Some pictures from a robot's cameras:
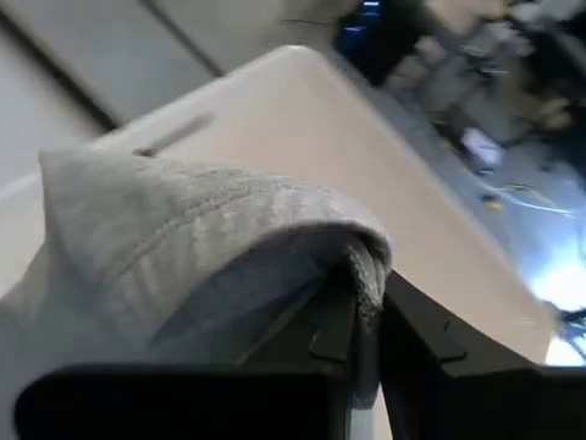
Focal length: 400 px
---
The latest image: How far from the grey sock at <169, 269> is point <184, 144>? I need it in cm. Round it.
23cm

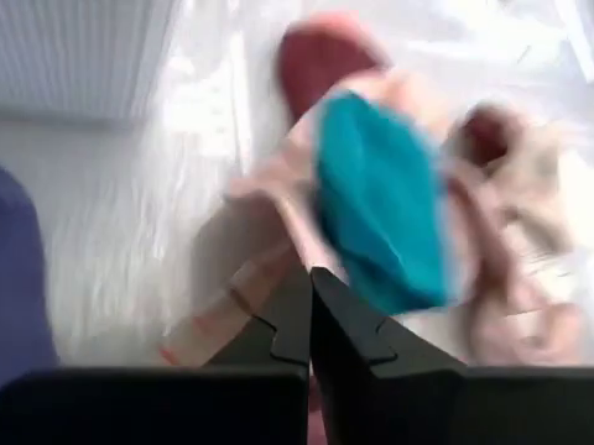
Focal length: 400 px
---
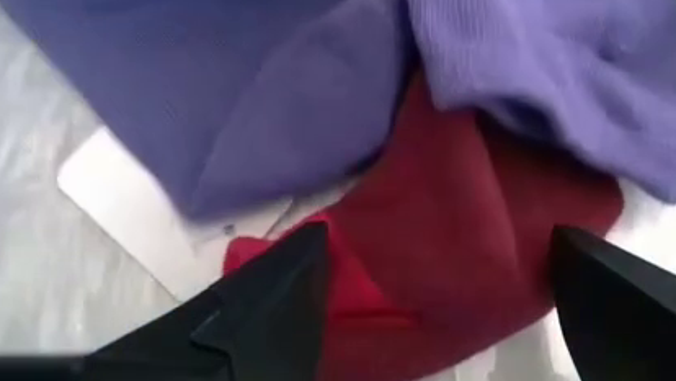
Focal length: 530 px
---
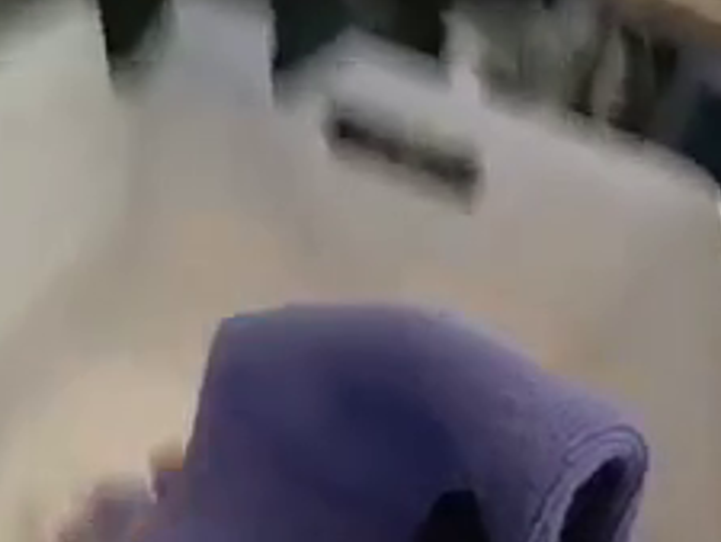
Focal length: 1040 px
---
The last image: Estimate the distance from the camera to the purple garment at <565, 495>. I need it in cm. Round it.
9cm

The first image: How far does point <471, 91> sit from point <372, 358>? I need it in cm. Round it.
370cm

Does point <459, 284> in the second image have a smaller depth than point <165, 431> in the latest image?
yes

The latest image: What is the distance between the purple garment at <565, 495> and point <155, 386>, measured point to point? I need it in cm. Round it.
49cm

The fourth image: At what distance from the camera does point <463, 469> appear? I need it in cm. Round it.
10cm

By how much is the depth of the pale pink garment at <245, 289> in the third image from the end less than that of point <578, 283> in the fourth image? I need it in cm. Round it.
33cm

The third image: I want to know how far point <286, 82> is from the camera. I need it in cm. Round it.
12cm

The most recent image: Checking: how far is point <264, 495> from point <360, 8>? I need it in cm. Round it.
18cm

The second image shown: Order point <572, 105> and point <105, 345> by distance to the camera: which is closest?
point <105, 345>

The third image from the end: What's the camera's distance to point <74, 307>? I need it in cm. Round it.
16cm

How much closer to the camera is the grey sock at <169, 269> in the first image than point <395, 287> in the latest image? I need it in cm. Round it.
42cm

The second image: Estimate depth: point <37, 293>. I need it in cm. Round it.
15cm

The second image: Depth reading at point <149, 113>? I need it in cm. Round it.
20cm

